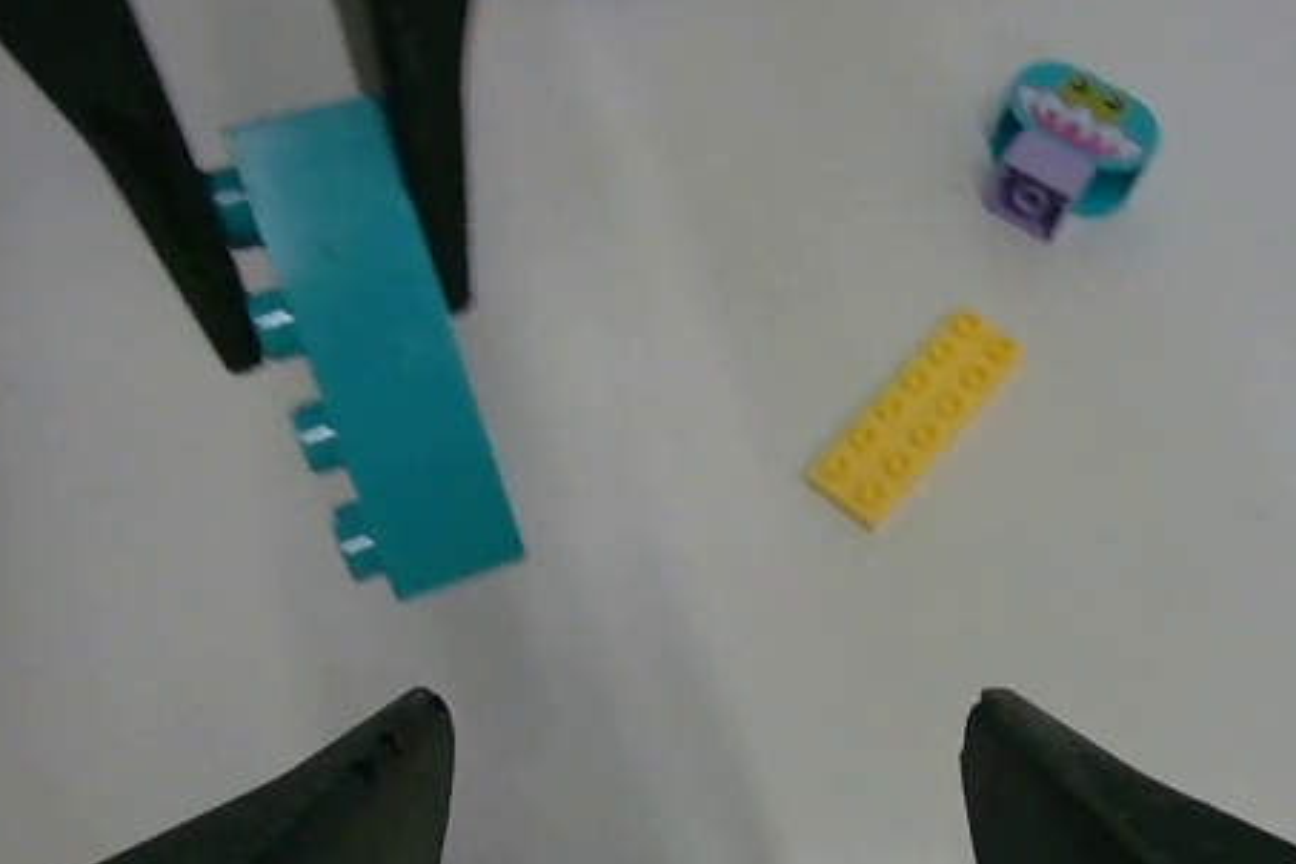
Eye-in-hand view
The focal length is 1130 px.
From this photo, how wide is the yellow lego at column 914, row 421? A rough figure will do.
approx. 0.03 metres
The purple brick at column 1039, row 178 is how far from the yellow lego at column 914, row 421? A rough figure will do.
approx. 0.11 metres
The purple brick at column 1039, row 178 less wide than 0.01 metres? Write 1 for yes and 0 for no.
0
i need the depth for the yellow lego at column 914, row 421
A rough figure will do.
approx. 0.42 metres
